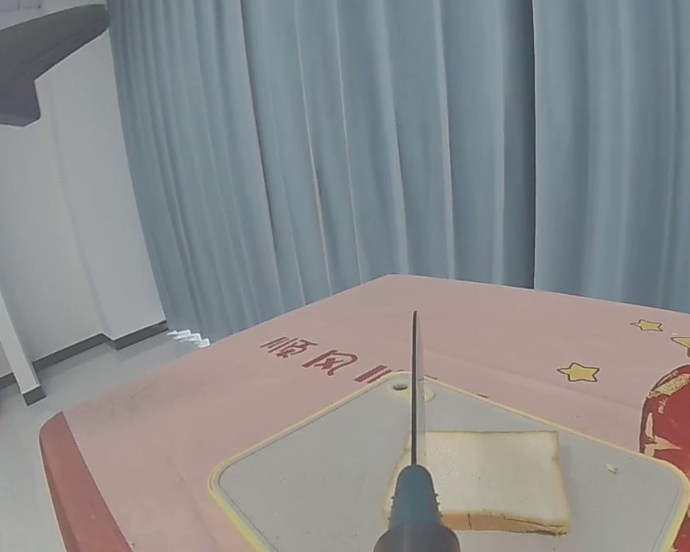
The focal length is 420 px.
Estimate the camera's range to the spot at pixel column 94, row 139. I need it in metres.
3.0
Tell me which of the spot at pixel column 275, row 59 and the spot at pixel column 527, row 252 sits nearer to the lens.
spot at pixel column 527, row 252
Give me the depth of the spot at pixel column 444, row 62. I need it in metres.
1.1
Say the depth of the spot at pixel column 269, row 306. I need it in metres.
2.1
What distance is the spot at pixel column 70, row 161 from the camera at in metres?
2.9
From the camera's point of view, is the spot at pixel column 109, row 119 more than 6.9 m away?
nope
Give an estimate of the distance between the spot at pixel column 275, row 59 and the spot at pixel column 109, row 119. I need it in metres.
2.1
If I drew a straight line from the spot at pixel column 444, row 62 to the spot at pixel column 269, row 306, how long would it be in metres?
1.4
